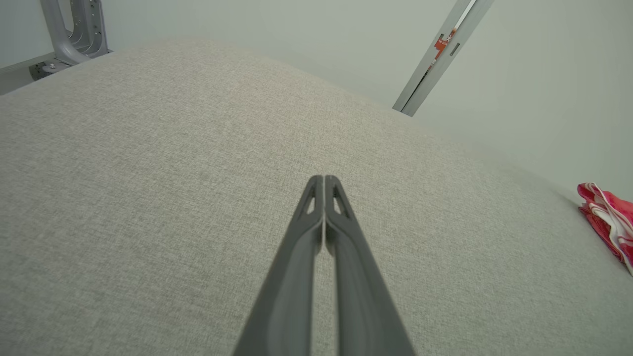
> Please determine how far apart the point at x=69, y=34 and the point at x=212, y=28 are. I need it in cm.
46.7 cm
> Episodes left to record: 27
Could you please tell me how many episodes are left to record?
27 episodes
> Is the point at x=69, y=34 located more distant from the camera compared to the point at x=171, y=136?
yes
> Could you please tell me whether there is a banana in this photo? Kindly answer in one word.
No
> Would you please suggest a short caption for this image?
Gripper over a speckled grey surface
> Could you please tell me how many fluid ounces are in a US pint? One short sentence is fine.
There are 16 US fluid ounces in a US pint.
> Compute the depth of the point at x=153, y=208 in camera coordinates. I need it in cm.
16.5 cm
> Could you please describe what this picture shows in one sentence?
A two-fingered gripper points out over a speckled grey surface, with a red and white cloth at the right edge and grey metal parts near the top.
